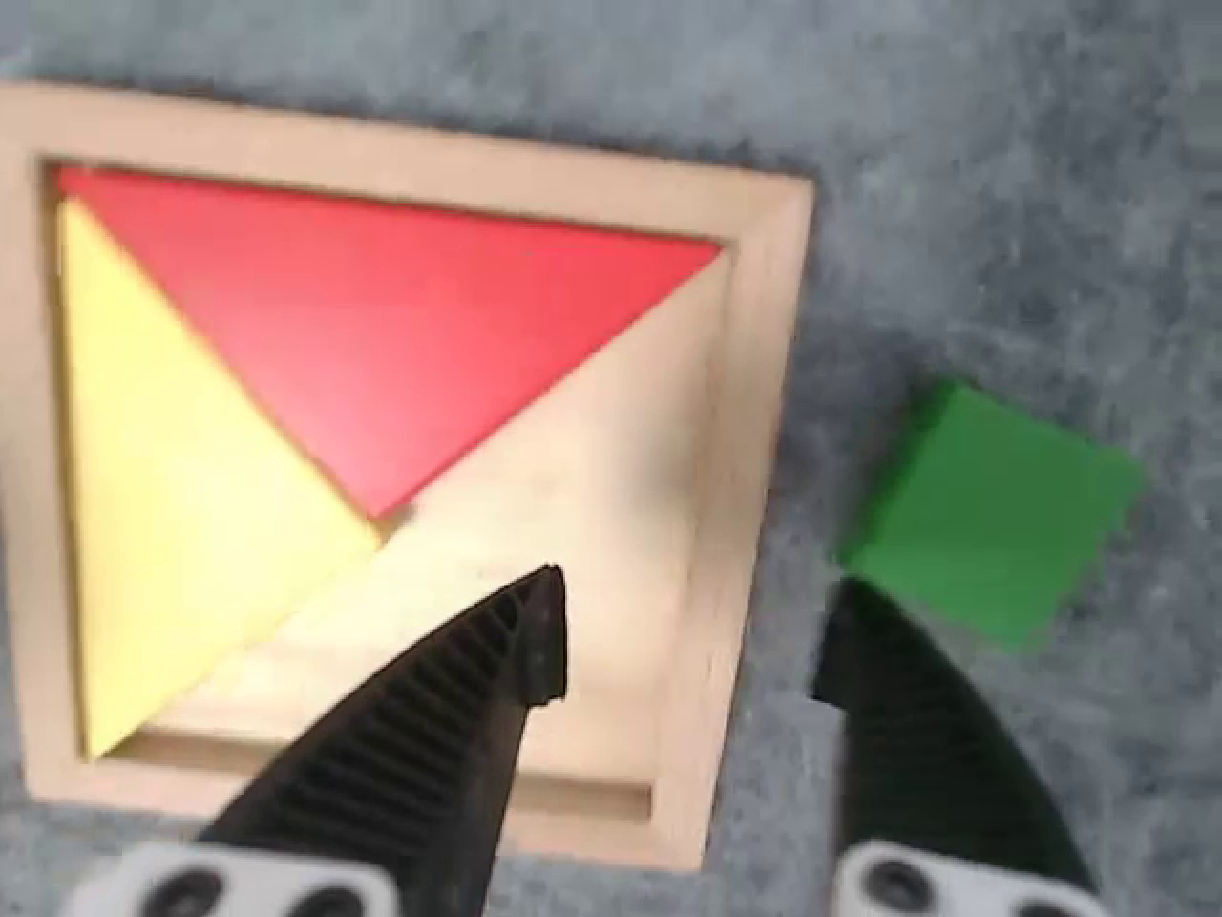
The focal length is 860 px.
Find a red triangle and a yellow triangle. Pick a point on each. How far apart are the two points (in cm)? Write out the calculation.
Red triangle: at (392, 329), depth ≈ 14.7 cm
Yellow triangle: at (205, 524), depth ≈ 15.7 cm
Difference across the image ≈ 5.0 cm
Depth difference = 15.7 − 14.7 = 1.0 cm
Distance = √(difference across the image² + depth difference²) = √(5.0² + 1.0²) = 5.1 cm
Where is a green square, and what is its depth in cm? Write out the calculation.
Pixel: (995, 507)
Opposite edges: (941, 613), (1041, 422)
Span in pixels = √((1041 − 941)² + (613 − 422)²) = 216 px
Actual span ≈ 3.6 cm
Distance = focal length × actual span / span in pixels = 860 × 3.6 / 216 = 14.3 cm
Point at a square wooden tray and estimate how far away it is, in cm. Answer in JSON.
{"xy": [617, 772], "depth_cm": 16.7}
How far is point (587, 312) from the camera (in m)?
0.145
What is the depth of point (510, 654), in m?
0.109
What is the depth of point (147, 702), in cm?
16.6
